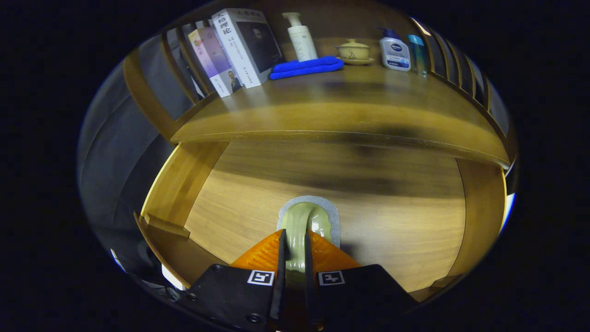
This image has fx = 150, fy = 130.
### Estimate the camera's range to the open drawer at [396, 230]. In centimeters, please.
13.9 cm.

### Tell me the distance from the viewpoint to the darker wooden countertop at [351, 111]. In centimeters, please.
11.6 cm.

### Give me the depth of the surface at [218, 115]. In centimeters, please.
18.9 cm.

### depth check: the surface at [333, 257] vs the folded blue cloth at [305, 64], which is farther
The folded blue cloth at [305, 64].

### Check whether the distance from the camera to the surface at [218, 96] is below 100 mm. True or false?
False.

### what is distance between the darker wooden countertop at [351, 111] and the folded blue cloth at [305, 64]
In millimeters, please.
186 mm.

